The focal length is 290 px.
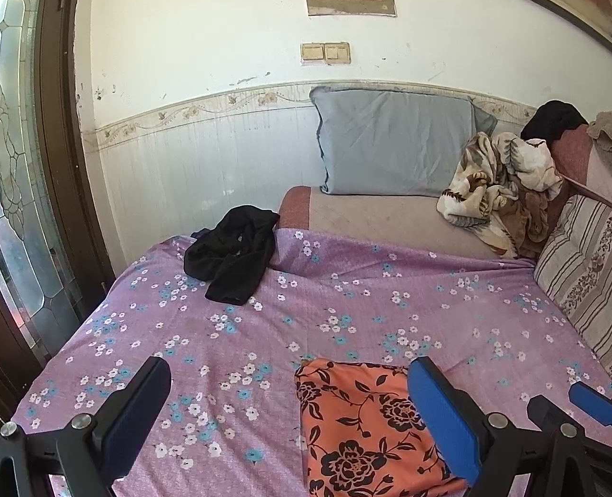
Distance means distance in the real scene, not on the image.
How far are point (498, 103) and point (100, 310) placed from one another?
5.266 ft

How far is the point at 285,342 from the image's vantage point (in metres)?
0.59

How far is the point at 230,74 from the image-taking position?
0.93m

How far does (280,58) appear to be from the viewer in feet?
2.96

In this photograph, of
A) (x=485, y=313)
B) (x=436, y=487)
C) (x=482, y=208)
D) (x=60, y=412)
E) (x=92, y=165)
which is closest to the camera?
(x=436, y=487)

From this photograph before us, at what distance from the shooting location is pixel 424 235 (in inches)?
31.98

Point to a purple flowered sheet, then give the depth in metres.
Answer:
(431, 311), 0.660 metres

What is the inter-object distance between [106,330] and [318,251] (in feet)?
2.05

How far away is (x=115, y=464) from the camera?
52 mm

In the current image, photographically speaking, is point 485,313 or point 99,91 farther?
point 99,91

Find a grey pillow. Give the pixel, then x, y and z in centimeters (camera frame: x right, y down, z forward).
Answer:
[398,144], at (30.3, -34.1, 88.2)

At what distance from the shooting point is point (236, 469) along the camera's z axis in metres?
0.31

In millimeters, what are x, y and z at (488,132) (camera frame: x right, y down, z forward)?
(694, -455, 887)

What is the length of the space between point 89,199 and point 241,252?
0.80 m

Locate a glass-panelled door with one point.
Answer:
(3, 178)

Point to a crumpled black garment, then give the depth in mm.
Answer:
[236, 254], 828 mm

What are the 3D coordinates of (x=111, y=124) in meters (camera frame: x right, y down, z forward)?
(-0.831, -0.573, 0.989)

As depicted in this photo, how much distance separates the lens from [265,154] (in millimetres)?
1038

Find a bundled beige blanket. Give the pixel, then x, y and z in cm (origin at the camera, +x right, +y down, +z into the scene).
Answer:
(498,187), at (62.2, -20.9, 78.3)

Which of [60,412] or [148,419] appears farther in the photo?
[60,412]

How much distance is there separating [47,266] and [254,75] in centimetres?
105.6

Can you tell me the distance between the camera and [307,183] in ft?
3.52
